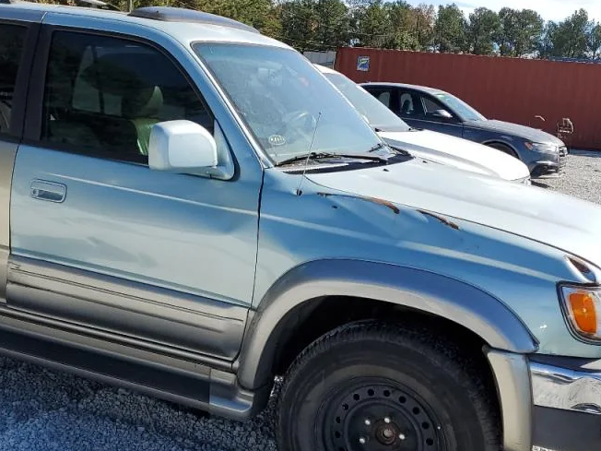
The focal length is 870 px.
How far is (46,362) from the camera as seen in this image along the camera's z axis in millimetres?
3636

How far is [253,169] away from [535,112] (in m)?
24.5

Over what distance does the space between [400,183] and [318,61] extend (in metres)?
38.0

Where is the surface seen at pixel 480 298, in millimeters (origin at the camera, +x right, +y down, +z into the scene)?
(613, 252, 3089)

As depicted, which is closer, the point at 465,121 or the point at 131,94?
the point at 131,94

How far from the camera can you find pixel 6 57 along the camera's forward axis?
3.93 metres

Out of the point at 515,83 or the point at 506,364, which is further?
the point at 515,83

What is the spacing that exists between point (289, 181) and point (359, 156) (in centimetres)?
67

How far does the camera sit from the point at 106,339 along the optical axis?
3.69 metres

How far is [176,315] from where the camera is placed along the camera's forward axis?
353cm

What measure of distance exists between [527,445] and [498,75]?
962 inches

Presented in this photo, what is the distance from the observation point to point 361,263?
10.6 ft

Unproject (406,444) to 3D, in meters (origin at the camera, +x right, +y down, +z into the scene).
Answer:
(0.39, 0.81, 3.27)

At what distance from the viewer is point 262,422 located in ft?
14.6

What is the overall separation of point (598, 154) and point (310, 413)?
24.6 metres

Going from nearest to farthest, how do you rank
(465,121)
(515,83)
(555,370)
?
1. (555,370)
2. (465,121)
3. (515,83)

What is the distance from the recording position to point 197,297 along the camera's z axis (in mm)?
3482

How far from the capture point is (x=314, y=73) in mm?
4531

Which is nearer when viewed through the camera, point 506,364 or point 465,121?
point 506,364

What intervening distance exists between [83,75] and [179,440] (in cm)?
175

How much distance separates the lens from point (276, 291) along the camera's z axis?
3.33 meters

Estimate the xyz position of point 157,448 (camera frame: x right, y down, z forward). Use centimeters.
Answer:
(-66, 103, 393)

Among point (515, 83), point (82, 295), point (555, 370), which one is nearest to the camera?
point (555, 370)
